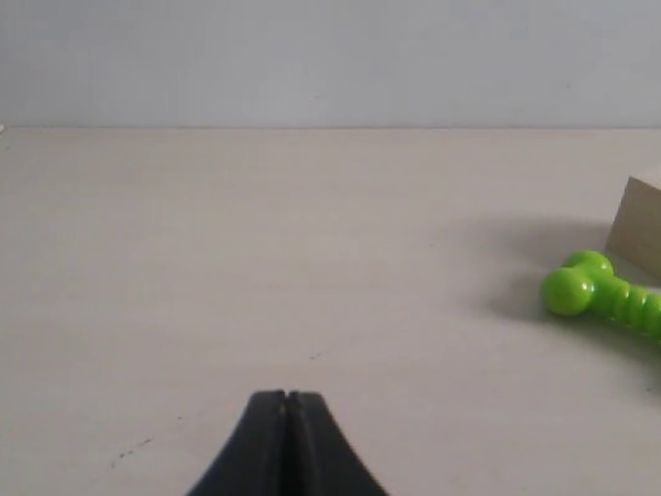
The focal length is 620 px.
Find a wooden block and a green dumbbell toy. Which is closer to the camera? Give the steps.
Wooden block: at (655, 225), depth ≈ 42.6 cm
Green dumbbell toy: at (621, 300), depth ≈ 38.4 cm
Compare the depths: 38.4 < 42.6
Closer to the camera: green dumbbell toy
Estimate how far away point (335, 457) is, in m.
0.090
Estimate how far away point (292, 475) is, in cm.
9.5
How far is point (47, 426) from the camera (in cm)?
34.4
